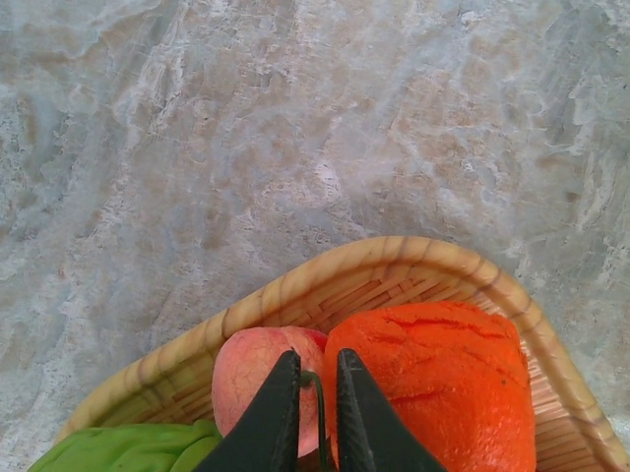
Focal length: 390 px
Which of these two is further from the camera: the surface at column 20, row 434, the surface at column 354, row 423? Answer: the surface at column 20, row 434
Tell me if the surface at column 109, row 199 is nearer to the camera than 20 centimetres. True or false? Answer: true
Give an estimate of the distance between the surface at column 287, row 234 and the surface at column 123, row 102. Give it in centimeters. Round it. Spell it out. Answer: nine centimetres
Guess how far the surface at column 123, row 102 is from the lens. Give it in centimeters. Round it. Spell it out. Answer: sixteen centimetres
